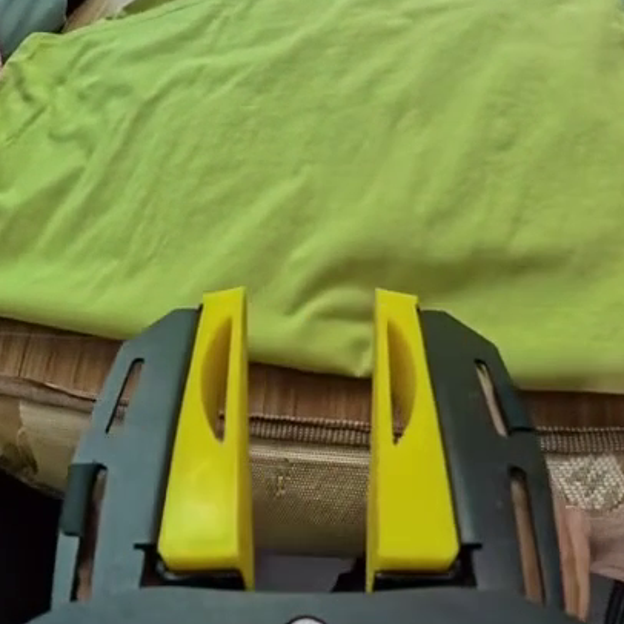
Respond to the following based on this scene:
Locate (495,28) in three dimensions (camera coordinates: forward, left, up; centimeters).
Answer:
(28.6, -14.9, 22.9)

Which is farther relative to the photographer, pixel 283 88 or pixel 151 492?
pixel 283 88

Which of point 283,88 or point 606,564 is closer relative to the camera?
point 606,564

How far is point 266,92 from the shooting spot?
12.83 inches

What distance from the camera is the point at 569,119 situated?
0.235 metres

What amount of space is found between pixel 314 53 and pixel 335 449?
31.6 centimetres

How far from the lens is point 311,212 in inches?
10.65

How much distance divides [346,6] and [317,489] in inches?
16.02

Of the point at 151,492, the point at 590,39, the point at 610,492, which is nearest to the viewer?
the point at 151,492

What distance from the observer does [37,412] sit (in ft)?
0.927

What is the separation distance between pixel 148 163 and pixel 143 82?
0.131m

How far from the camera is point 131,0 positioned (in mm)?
498

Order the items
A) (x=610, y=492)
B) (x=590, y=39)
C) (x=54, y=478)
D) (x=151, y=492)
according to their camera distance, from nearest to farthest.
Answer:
(x=151, y=492)
(x=610, y=492)
(x=590, y=39)
(x=54, y=478)

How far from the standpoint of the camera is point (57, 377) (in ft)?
0.922

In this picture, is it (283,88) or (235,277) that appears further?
(283,88)

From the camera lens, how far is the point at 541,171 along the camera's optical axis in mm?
235

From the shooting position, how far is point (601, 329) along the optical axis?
0.194 meters

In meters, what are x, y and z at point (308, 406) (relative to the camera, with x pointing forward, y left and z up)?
(0.227, 0.002, -0.050)

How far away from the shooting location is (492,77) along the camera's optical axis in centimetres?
27.1

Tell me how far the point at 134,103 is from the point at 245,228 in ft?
0.737

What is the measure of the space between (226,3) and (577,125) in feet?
1.277

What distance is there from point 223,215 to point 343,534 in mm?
216

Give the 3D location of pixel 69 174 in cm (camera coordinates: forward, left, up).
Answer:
(36.7, 23.5, 13.4)
